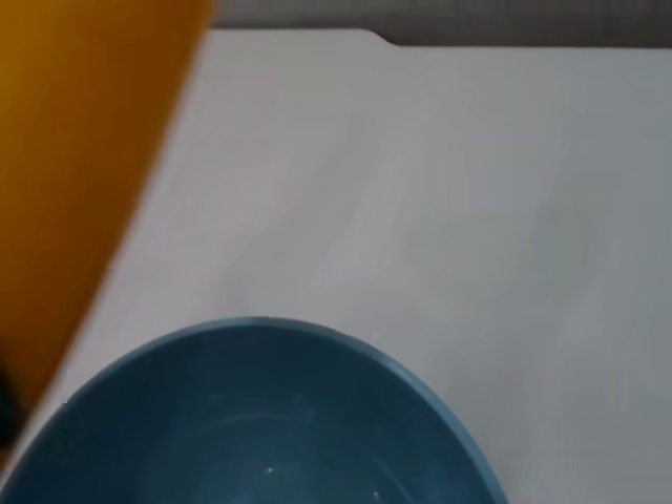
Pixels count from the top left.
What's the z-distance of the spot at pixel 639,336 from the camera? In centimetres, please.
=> about 30.2 cm
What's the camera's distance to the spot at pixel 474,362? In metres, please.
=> about 0.321 m
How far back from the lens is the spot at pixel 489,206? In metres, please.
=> about 0.389 m
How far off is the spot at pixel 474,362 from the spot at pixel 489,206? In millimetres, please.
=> about 110 mm
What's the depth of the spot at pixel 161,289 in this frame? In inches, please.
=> about 17.4 in
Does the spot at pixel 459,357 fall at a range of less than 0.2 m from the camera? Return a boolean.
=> false
